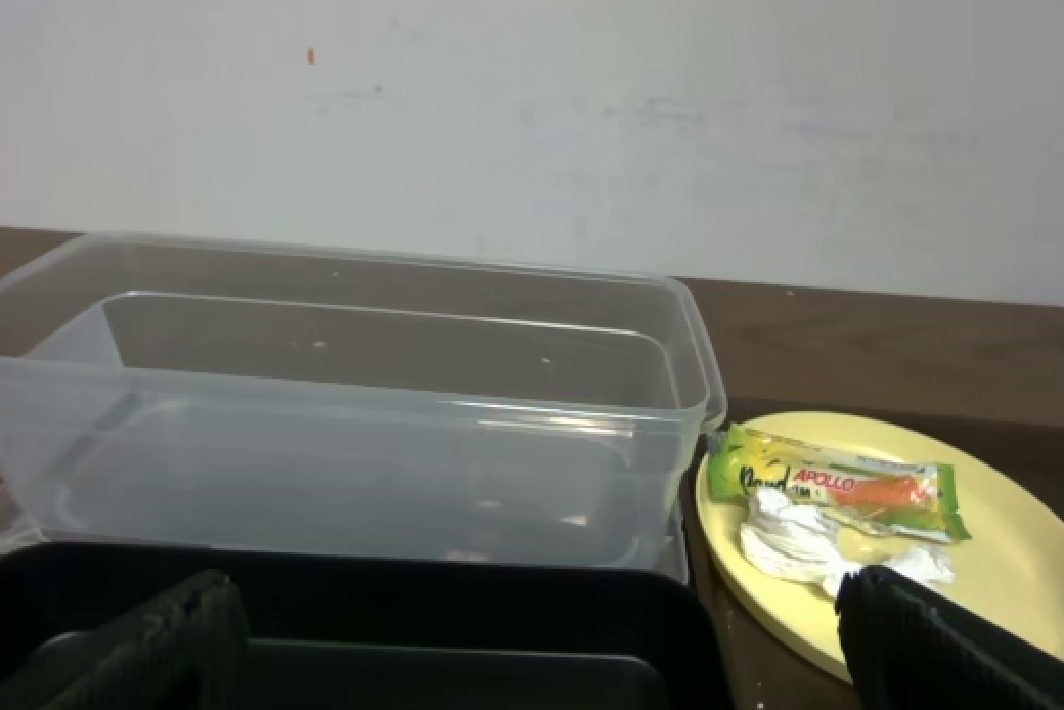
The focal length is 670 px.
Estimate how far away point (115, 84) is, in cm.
52.9
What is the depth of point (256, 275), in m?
0.363
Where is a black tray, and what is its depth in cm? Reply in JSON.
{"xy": [404, 647], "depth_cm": 26.7}
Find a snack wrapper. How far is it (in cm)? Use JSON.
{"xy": [891, 498], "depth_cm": 34.6}
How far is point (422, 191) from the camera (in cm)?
56.9
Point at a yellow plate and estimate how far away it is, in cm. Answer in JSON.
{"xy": [1032, 584], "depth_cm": 31.4}
